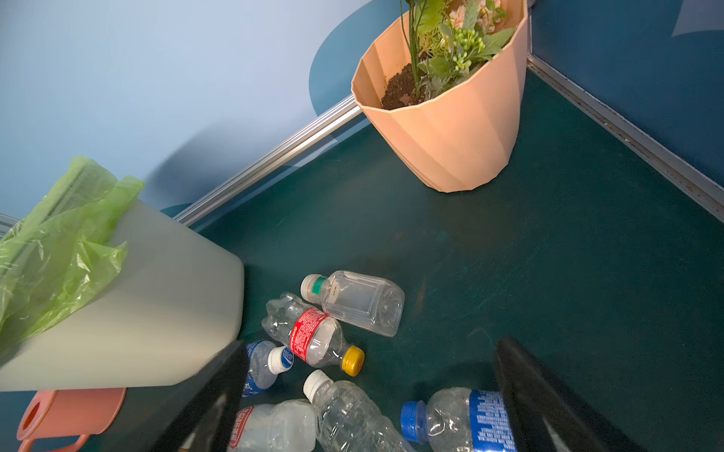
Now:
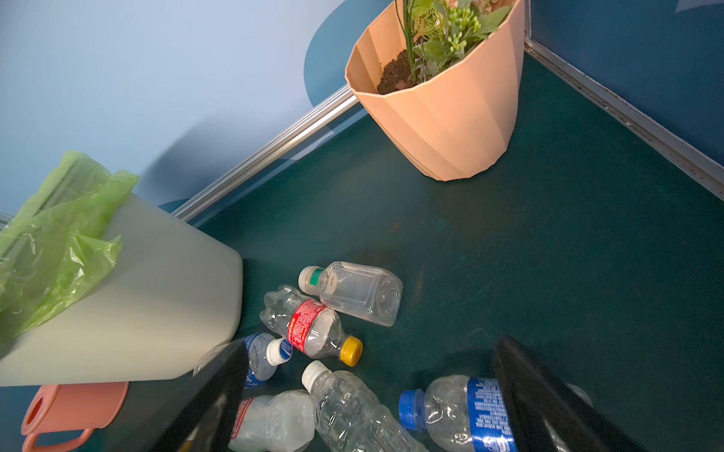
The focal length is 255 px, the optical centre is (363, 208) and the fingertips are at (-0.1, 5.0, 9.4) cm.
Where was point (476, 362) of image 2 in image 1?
[477, 375]
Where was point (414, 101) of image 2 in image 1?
[419, 117]
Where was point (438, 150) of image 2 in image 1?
[441, 164]
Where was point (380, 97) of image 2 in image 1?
[386, 112]
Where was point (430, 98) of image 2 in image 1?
[435, 115]
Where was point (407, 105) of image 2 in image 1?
[412, 120]
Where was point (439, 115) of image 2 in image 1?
[444, 130]
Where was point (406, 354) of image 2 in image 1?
[407, 365]
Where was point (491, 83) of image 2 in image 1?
[495, 102]
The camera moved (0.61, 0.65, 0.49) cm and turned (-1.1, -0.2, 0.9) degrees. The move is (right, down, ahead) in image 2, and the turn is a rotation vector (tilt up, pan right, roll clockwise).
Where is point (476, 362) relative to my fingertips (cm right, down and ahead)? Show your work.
Same point in image 1: (477, 375)
Lens distortion: small
Without the rotation = (477, 375) rotated by (1.1, 0.2, -0.9) degrees = (479, 367)
Parallax in y = 367 - 362 = 5 px, too small to triangulate
Depth by eye ~ 26.5 cm
Right of the camera ~ 11.8 cm
Down from the camera ~ 15.0 cm
From the fingertips = (right, down, depth) - fingertips = (11.8, 15.0, 26.5) - (-0.1, 5.0, 9.4) = (11.9, 10.0, 17.1) cm
Between the fingers? no
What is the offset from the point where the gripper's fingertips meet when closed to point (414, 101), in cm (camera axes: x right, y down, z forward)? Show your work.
Same point in image 1: (419, 117)
Lens distortion: small
Without the rotation = (419, 117) rotated by (1.1, 0.2, -0.9) degrees = (419, 110)
Parallax in y = 110 - 101 = 9 px, too small to triangulate
Depth by eye ~ 24.5 cm
Right of the camera ~ 4.9 cm
Down from the camera ~ -9.6 cm
From the fingertips = (right, down, depth) - fingertips = (4.9, -9.6, 24.5) - (-0.1, 5.0, 9.4) = (5.0, -14.6, 15.1) cm
Between the fingers? no
